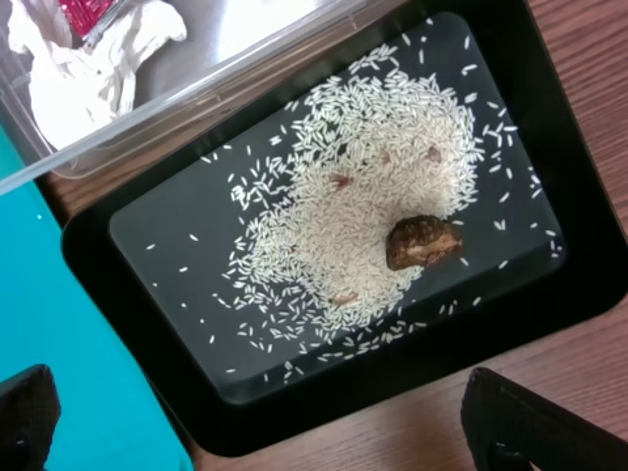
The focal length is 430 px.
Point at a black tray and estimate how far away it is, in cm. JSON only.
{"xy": [242, 411], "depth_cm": 30.9}
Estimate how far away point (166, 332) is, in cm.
29.7
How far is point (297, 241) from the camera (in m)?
0.269
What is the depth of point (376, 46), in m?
0.233
